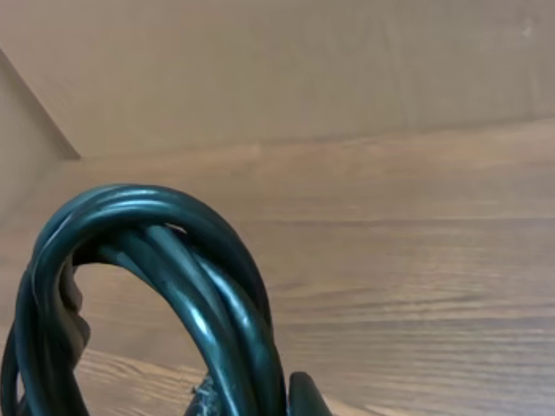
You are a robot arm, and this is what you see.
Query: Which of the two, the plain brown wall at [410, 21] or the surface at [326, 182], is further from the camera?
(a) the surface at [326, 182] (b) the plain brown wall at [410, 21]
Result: a
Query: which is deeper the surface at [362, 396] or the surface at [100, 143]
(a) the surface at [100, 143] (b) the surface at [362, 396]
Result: a
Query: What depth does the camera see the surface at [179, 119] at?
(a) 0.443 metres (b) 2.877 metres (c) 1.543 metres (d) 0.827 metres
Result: d
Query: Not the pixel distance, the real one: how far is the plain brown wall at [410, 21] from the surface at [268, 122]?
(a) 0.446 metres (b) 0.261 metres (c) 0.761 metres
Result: b
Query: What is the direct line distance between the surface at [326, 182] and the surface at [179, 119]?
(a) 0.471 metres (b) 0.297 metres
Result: b
